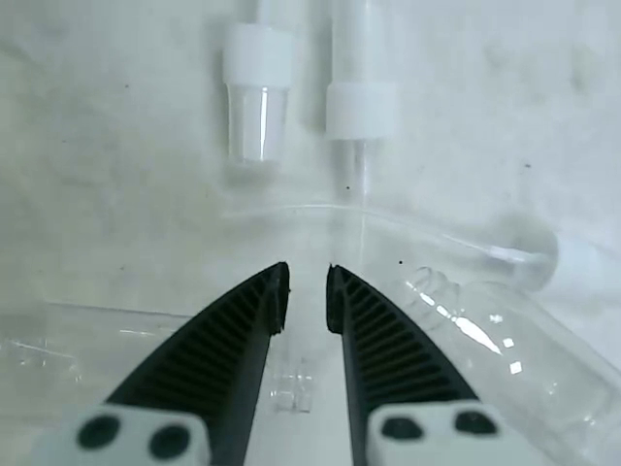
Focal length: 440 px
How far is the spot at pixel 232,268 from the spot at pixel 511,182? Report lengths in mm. about 104 millimeters
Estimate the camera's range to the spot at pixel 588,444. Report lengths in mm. about 176 millimeters
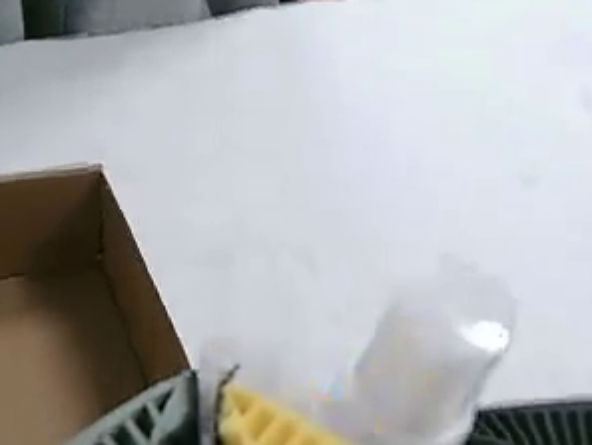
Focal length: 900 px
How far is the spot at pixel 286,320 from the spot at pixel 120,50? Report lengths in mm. about 209 millimeters
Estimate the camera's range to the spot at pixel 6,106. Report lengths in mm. about 439 millimeters
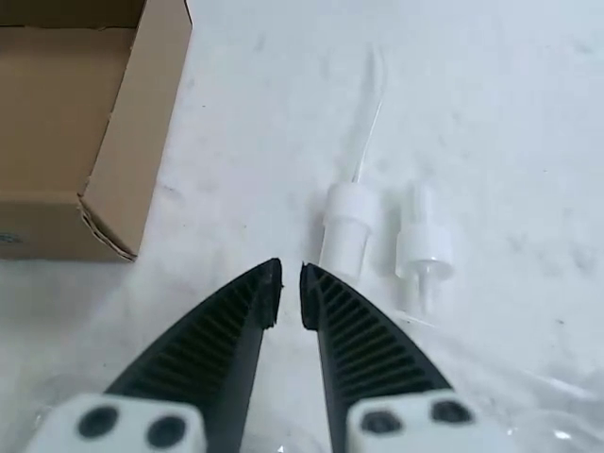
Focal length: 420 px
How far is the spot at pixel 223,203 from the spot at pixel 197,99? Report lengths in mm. about 72 millimeters
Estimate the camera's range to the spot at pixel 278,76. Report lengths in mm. about 250 millimeters
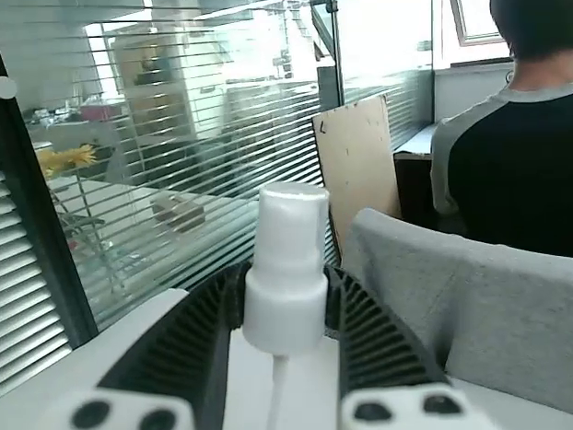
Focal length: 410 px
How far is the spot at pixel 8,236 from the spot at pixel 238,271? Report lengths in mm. about 678 millimeters
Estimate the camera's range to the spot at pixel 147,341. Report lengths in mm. about 94 millimeters
